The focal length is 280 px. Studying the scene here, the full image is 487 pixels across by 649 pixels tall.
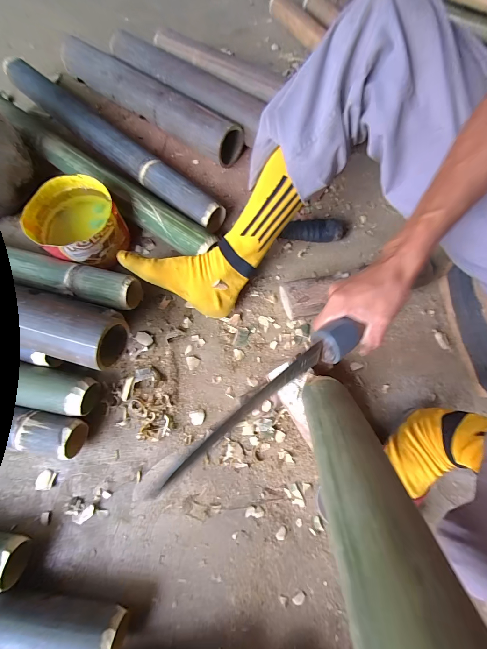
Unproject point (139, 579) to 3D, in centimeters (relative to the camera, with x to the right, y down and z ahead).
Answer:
(-15.0, 36.5, 40.4)

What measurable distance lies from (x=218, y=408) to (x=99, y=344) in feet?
0.70

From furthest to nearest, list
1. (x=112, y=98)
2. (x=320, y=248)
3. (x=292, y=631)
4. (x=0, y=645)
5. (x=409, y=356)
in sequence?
(x=112, y=98) > (x=320, y=248) > (x=409, y=356) > (x=292, y=631) > (x=0, y=645)

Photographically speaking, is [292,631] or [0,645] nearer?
[0,645]

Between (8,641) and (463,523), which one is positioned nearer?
(463,523)

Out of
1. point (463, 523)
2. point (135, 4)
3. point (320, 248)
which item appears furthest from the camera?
point (135, 4)

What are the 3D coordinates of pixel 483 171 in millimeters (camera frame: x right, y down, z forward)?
(231, -147, 272)

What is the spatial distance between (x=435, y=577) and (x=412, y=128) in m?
0.43

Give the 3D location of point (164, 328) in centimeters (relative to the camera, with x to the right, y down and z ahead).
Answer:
(-14.6, 0.7, 52.4)

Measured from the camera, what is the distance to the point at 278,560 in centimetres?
41.4

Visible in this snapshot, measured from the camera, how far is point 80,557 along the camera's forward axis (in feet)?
1.35

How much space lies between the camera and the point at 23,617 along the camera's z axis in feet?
1.14

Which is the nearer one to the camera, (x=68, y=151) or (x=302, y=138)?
(x=302, y=138)

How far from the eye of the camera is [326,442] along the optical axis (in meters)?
0.26

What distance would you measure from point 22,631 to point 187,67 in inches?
39.05

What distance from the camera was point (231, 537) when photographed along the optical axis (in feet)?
1.38

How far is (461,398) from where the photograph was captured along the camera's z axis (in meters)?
0.48

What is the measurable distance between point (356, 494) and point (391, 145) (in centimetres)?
39.5

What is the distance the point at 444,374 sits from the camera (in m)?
0.49

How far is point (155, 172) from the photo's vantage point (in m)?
0.55

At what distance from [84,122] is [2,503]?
0.72 meters

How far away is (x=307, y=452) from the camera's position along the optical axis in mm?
458

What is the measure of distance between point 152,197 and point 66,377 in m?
0.36
